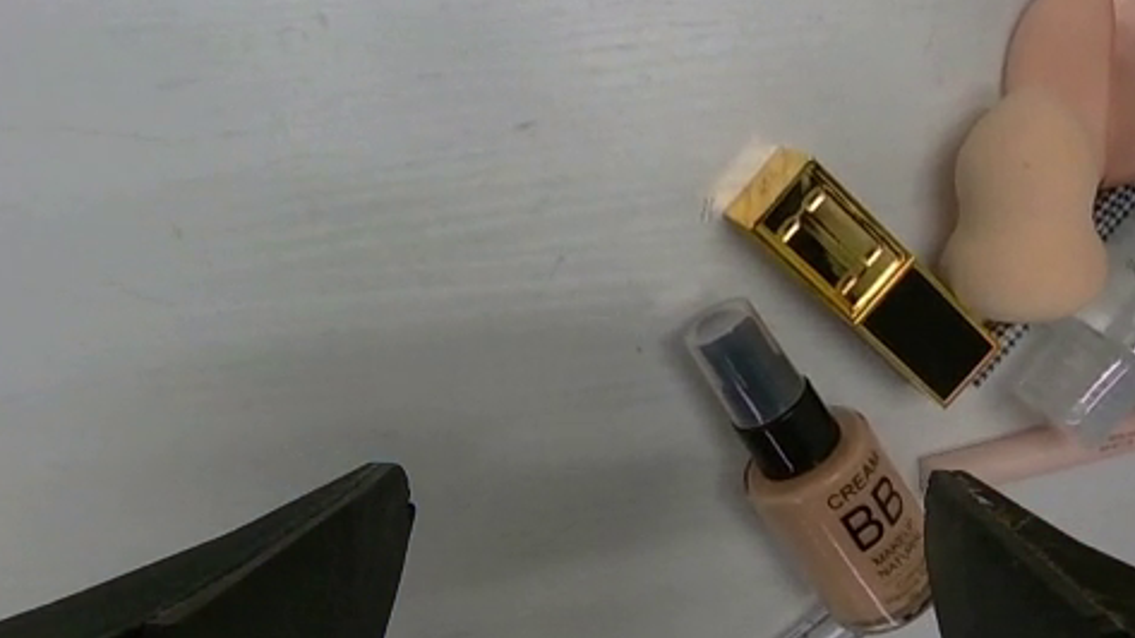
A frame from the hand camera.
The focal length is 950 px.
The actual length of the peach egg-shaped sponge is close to 0.056 m.
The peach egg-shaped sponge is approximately 0.031 m in width.
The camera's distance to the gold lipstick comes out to 0.229 m.
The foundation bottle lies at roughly 0.231 m from the camera.
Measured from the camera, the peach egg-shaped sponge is 0.224 m away.
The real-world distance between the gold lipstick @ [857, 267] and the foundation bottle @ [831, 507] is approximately 0.059 m.
